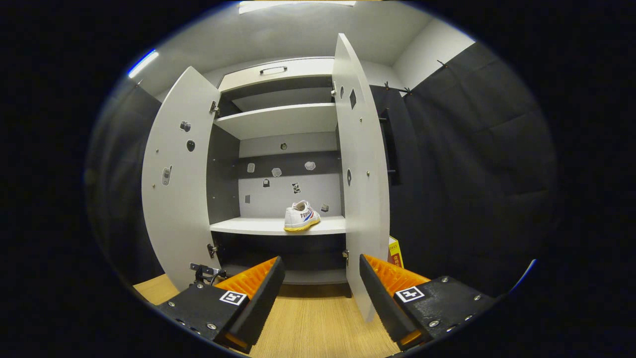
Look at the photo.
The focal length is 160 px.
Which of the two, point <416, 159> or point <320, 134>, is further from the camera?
point <416, 159>

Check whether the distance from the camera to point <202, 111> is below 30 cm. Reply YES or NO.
NO

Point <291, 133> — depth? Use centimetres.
71.7 cm

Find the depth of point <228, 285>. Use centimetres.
7.8 cm

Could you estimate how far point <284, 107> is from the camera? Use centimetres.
47.8 cm

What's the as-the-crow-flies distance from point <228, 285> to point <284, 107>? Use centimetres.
55.3 cm

